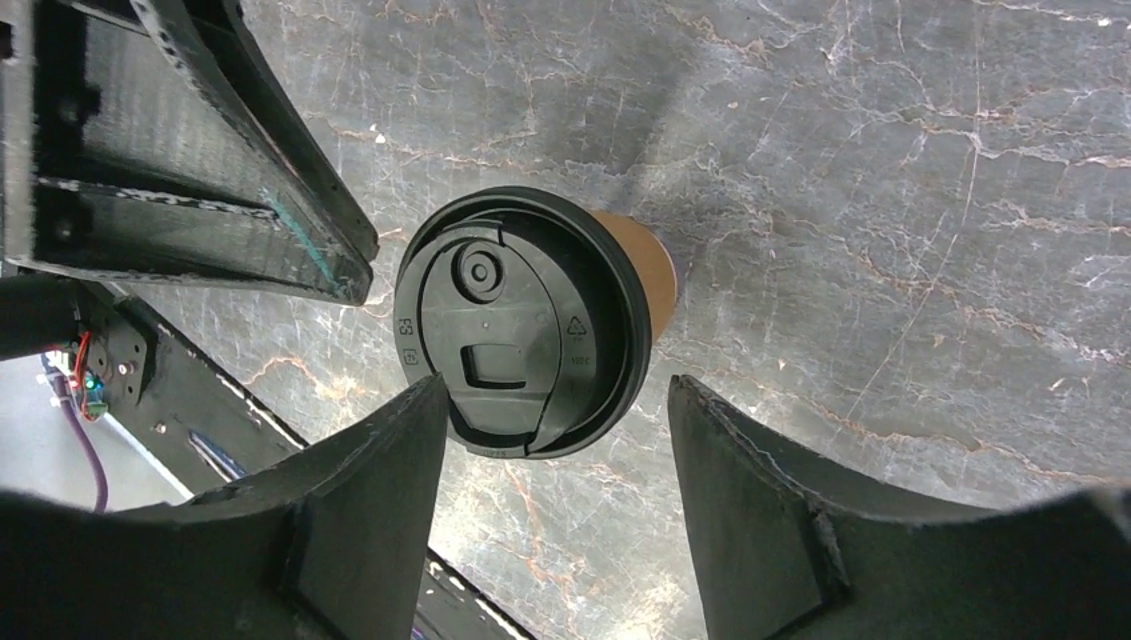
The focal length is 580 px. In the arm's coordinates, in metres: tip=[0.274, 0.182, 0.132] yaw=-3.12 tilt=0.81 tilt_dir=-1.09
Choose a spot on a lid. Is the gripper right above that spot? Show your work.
Lid: pixel (520, 307)
Where the gripper would land: (579, 372)
Gap right in the picture: about -0.019 m
Gap up in the picture: about 0.017 m
Picture right, in the arm's axes = (cos(yaw), sin(yaw)) = (cos(-3.12), sin(-3.12)) = (-1.000, -0.022)
Picture up, in the arm's axes = (-sin(yaw), cos(yaw)) = (0.022, -1.000)
Move = gap right * picture right + gap up * picture up = -0.019 * (-1.000, -0.022) + 0.017 * (0.022, -1.000) = (0.019, -0.017) m
Target = tip + move = (0.274, 0.182) + (0.019, -0.017) = (0.293, 0.165) m
Distance to move = sqrt(0.019^2 + (-0.017)^2) = 0.025 m
Lined up (within 0.02 m)? 0.025 >= 0.02, so no
